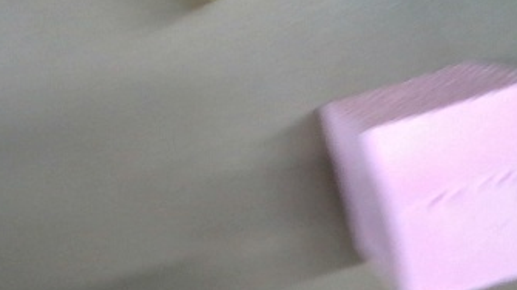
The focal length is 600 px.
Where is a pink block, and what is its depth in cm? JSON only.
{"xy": [454, 168], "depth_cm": 18.7}
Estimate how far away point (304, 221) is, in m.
0.249
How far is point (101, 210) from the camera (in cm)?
24.6
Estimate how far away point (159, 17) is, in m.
0.234
